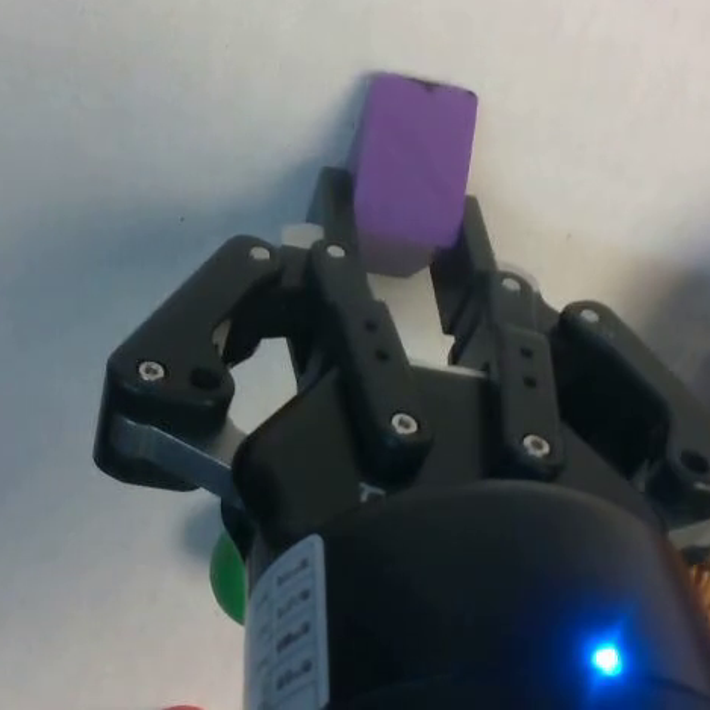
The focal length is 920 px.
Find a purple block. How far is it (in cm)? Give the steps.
Pixel: (411, 168)
Edge pixels: (394, 275), (423, 82)
Size in pixels = sqrt((423 - 394)**2 + (275 - 82)**2) = 195 px
Actual size ~ 5.5 cm
Depth = focal length * actual size / size in pixels = 920 * 5.5 / 195 = 25.9 cm
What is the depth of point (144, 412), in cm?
15.3
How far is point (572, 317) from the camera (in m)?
0.19
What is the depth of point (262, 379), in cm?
30.3
